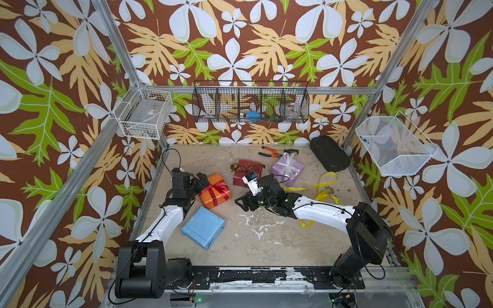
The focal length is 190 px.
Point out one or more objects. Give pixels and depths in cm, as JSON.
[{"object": "blue gift box", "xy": [203, 227], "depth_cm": 82.3}, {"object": "blue item in basket", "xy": [252, 115], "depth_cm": 96.1}, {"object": "black base rail", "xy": [239, 278], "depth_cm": 76.4}, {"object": "brown ribbon bow", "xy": [234, 166], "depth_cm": 102.1}, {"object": "white ribbon bow", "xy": [288, 160], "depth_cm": 103.2}, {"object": "orange handled pliers", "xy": [275, 154], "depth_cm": 115.9}]
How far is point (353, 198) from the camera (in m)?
1.002
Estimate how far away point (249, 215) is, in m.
0.933
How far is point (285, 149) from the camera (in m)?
1.192
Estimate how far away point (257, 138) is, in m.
1.230
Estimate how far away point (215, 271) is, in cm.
78.3
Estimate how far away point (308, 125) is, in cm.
116.9
